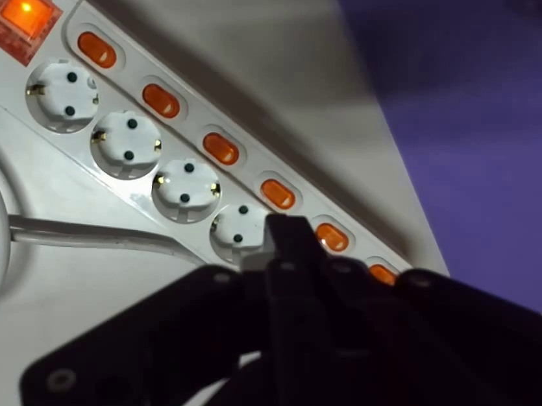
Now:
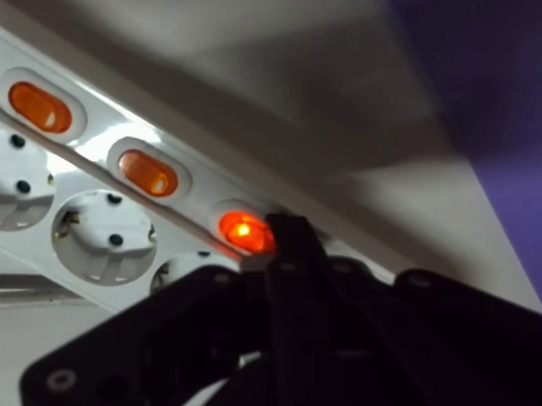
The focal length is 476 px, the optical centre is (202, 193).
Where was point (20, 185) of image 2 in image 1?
[126, 154]
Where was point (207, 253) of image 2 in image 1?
[246, 211]
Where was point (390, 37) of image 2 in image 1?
[368, 83]
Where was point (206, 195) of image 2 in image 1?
[254, 167]
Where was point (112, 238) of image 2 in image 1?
[182, 196]
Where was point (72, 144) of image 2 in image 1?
[176, 126]
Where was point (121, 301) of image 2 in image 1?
[188, 237]
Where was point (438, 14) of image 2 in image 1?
[397, 73]
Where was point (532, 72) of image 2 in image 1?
[450, 113]
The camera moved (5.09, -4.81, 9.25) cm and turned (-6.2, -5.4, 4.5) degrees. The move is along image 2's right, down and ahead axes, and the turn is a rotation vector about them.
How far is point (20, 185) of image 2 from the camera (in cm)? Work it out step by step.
Match in image 1: (126, 154)
Lens distortion: small
With the camera's turn undone = (126, 154) rotated by (6.2, 5.4, -4.5) degrees = (166, 107)
Parallax in x = 166 - 20 = 146 px
Pixels from centre = 166 - 202 = -36 px
Depth = (focal length * move right - pixels from centre * move ahead) / parallax = (476 * 5.09 - (-36) * 9.25) / 146 = (2422.84 - (-333)) / 146 = 2755.84 / 146 = 18.9 cm
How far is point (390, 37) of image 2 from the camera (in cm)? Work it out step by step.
Match in image 1: (368, 83)
Lens distortion: small
With the camera's turn undone = (368, 83) rotated by (6.2, 5.4, -4.5) degrees = (415, 6)
Parallax in y = 6 - 37 = -31 px
Pixels from centre = 6 - 193 = -187 px
Depth = (focal length * move down - pixels from centre * move ahead) / parallax = (476 * (-4.81) - (-187) * 9.25) / (-31) = (-2289.56 - (-1729.75)) / (-31) = -559.81 / (-31) = 18.1 cm
